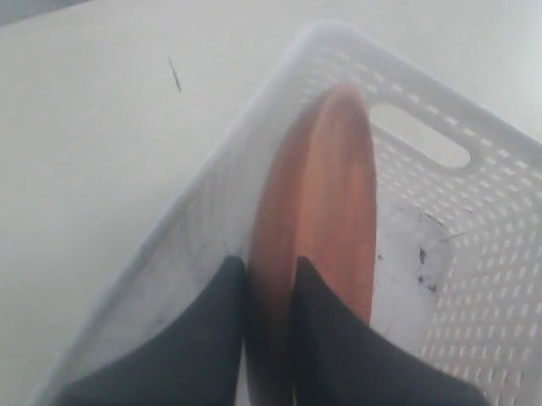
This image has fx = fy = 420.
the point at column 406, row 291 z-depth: 0.241 m
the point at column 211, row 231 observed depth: 0.225 m
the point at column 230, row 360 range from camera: 0.072 m
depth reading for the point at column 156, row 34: 0.269 m
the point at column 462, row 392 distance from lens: 0.055 m
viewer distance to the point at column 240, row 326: 0.094 m
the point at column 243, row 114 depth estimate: 0.261 m
